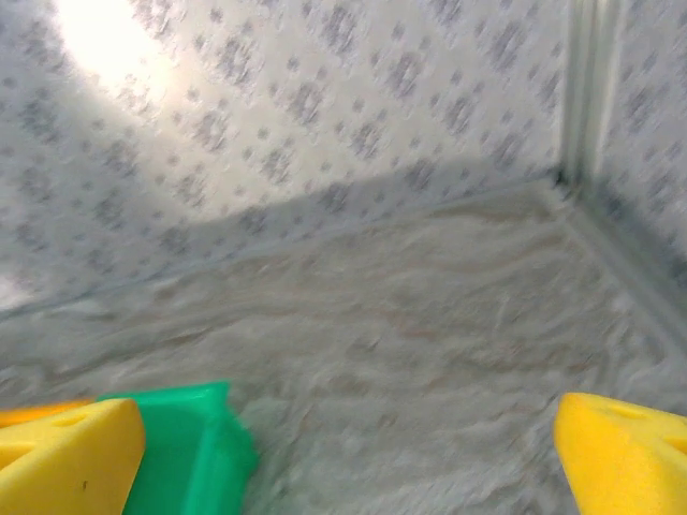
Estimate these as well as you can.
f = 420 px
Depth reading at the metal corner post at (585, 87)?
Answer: About 0.470 m from the camera.
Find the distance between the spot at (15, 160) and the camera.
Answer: 0.487 m or so.
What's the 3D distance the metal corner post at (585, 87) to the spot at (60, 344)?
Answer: Estimated: 0.708 m.
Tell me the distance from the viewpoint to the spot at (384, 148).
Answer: The depth is 0.519 m.
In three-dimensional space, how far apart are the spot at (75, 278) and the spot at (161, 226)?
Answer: Best guess: 0.166 m.
